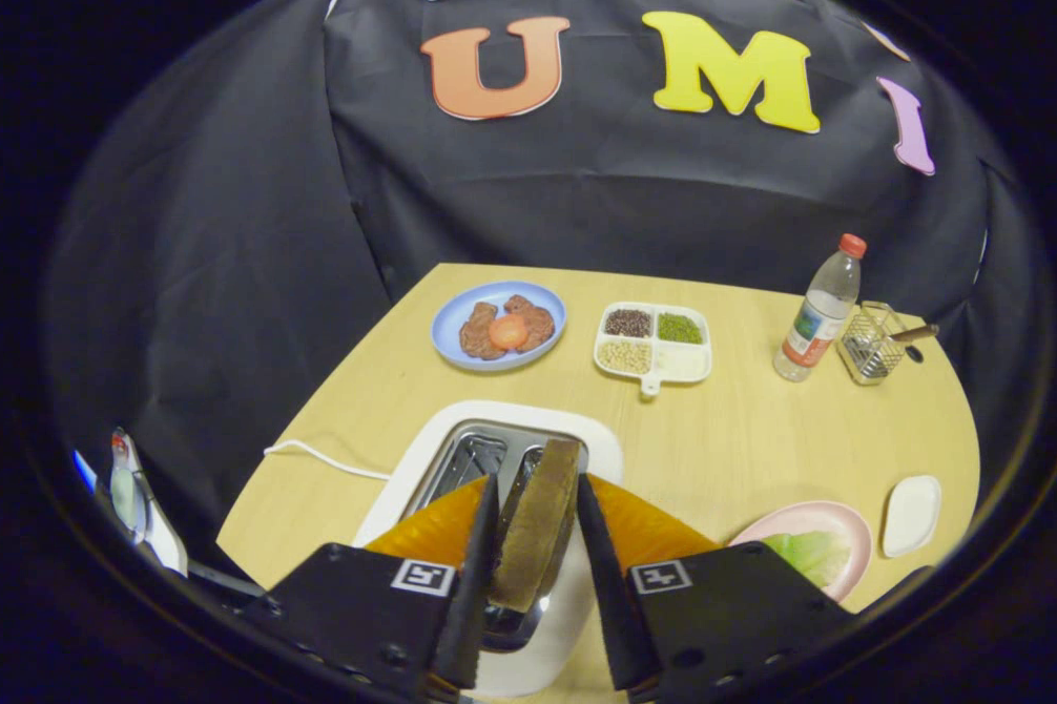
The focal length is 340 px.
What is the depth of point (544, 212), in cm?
69.0
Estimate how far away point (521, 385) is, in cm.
42.5
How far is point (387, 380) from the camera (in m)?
0.435
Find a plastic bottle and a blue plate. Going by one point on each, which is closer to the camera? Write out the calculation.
Plastic bottle: pixel (832, 290), depth ≈ 28.7 cm
Blue plate: pixel (501, 290), depth ≈ 57.4 cm
Comparison: 28.7 < 57.4
Closer: plastic bottle
